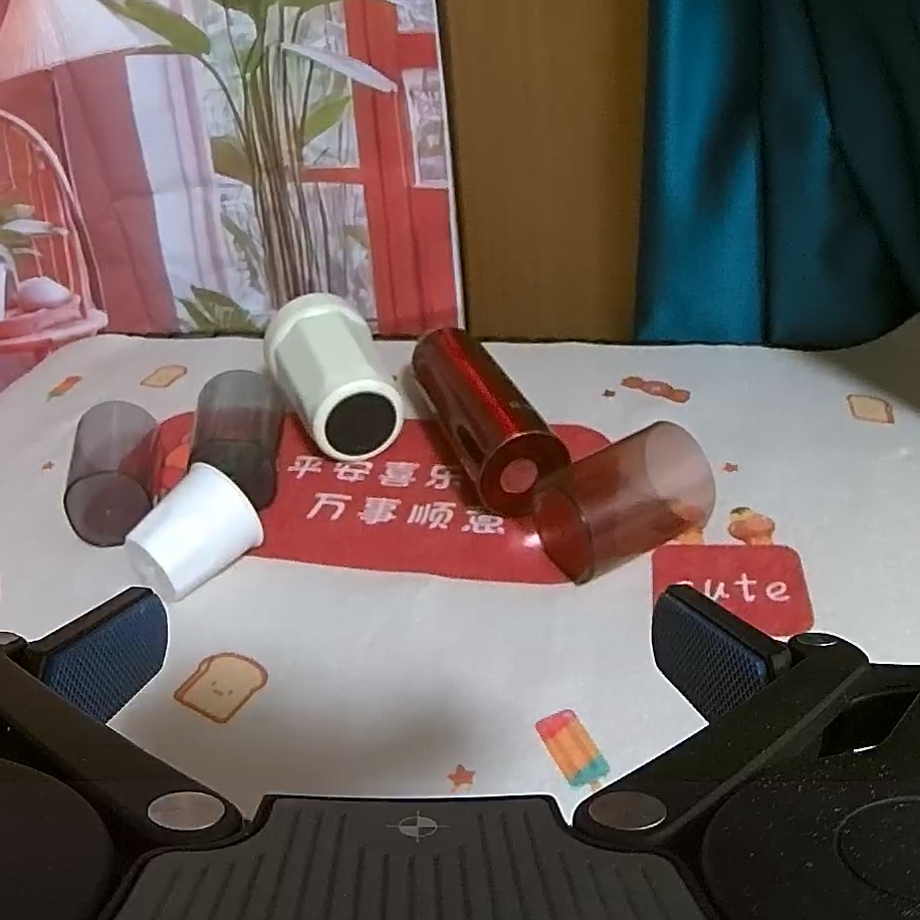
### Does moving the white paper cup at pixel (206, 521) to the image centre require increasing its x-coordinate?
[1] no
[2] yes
[2] yes

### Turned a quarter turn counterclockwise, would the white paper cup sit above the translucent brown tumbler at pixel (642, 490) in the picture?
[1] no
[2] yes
[1] no

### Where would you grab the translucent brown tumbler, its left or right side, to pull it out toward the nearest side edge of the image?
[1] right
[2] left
[1] right

